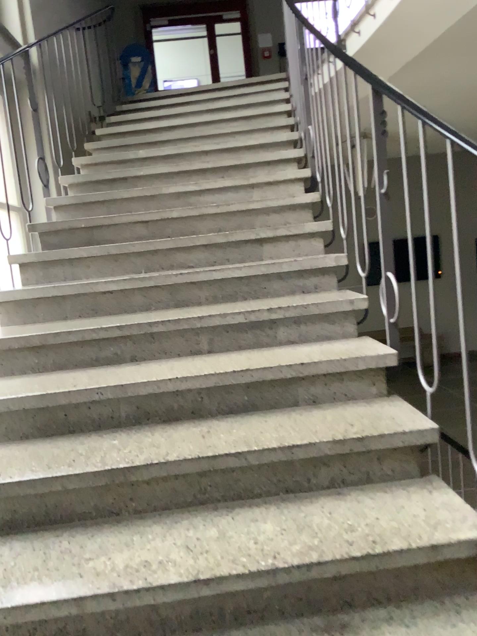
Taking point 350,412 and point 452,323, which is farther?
point 350,412

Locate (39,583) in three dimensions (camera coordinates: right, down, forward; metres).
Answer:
(-0.45, 0.62, 1.20)

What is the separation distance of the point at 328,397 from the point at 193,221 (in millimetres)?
1457

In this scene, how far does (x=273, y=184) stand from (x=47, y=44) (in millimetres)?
1771

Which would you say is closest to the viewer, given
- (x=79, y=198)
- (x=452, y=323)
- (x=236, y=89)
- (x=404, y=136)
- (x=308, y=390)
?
(x=452, y=323)

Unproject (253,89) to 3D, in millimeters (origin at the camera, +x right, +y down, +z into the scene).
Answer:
(146, -2022, 4793)

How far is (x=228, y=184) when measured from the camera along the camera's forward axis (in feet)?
10.6

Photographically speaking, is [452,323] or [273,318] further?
[273,318]

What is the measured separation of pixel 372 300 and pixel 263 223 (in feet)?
3.10

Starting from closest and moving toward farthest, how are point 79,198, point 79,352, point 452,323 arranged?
point 452,323 → point 79,352 → point 79,198

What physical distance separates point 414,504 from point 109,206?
2.36 m

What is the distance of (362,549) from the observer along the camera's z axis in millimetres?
1217

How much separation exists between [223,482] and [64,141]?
2.88 metres

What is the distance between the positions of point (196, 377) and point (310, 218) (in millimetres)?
1375

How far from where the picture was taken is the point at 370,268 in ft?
6.72

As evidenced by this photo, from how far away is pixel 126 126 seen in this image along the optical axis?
4.43 meters

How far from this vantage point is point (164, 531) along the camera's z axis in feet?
4.53

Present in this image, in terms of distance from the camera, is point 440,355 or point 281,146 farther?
point 281,146

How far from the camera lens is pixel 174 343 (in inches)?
81.1

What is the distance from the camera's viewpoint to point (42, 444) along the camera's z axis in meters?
1.68

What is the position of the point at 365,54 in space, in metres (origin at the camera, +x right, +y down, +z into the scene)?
(0.97, -1.94, 3.97)

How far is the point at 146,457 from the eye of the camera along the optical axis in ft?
4.90

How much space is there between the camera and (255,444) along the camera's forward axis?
1521 millimetres
